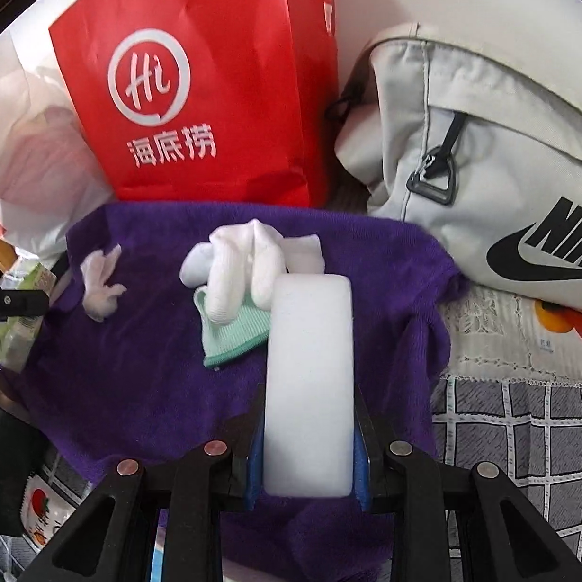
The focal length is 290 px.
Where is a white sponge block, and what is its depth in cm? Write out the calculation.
Location: (309, 384)
Edge pixels: (266, 383), (354, 385)
Apparent size = sqrt((354 - 266)^2 + (385 - 383)^2) = 88 px
Real size: about 3.1 cm
Distance from the camera = focal length * real size / apparent size = 290 * 3.1 / 88 = 10.2 cm
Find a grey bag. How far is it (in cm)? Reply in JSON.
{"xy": [515, 185], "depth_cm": 13.1}
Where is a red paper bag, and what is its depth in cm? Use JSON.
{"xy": [217, 101], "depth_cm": 14.9}
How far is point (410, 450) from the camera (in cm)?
7.6
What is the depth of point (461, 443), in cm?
13.7
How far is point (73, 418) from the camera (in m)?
0.150
